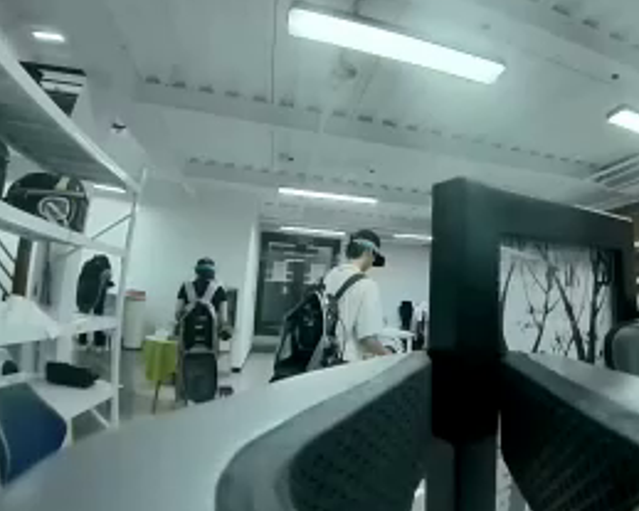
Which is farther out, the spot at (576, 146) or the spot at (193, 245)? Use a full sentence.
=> Of the spot at (576, 146) and the spot at (193, 245), the one sitting further away is the spot at (193, 245).
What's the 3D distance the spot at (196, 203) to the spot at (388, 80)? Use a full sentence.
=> The direct distance between the spot at (196, 203) and the spot at (388, 80) works out to 14.8 ft.
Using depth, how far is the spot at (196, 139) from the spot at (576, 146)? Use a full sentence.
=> The direct distance between the spot at (196, 139) and the spot at (576, 146) works out to 14.6 ft.
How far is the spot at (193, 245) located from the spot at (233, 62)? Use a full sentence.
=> As the crow flies, the spot at (193, 245) to the spot at (233, 62) is 13.2 ft.
